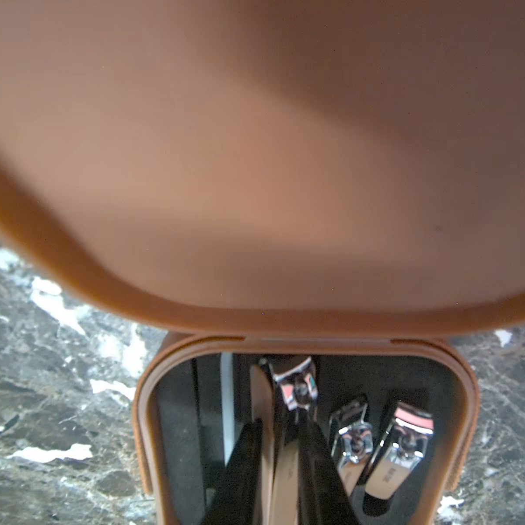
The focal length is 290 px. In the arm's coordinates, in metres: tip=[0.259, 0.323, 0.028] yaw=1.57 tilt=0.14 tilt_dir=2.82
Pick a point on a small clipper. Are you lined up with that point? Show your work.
Small clipper: at (400, 453)
Where the gripper would land: (280, 437)
Error right in the image ≈ 0.040 m
Error up in the image ≈ -0.005 m
Image right, in the arm's axes = (cos(yaw), sin(yaw)) = (cos(1.57), sin(1.57)) = (0.001, 1.000)
Image up, in the arm's axes = (-sin(yaw), cos(yaw)) = (-1.000, 0.001)
Move = error right × image right + error up × image up = 0.040 × (0.001, 1.000) + (-0.005) × (-1.000, 0.001) = (0.005, 0.040) m
New position = tip + move = (0.259, 0.323) + (0.005, 0.040) = (0.264, 0.363) m
Length of the move = √(0.005² + 0.040²) = 0.040 m
Lined up (within 0.02 m)? 0.040 ≥ 0.02, so no
